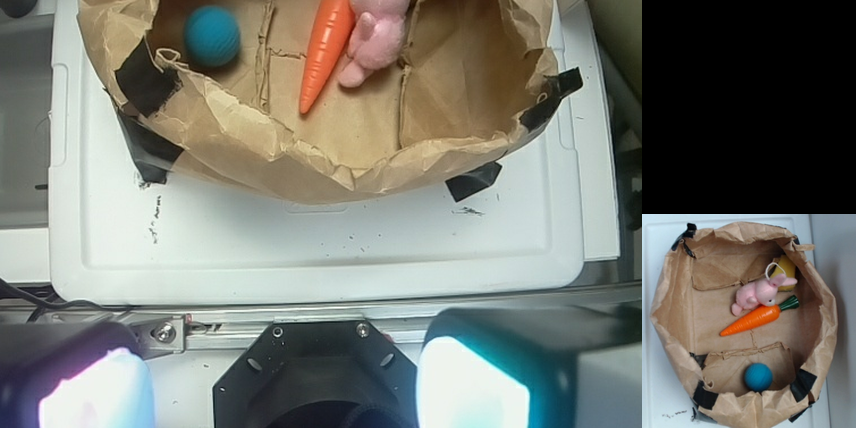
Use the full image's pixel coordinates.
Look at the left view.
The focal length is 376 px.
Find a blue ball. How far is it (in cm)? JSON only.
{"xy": [211, 35], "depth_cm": 25.5}
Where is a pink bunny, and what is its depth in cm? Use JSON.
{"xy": [377, 19], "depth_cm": 24.6}
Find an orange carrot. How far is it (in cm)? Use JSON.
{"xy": [323, 45], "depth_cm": 27.0}
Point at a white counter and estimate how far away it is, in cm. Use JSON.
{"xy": [323, 241], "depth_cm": 27.9}
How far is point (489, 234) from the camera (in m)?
0.277
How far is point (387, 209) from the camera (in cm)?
28.0
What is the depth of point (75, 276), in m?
0.281
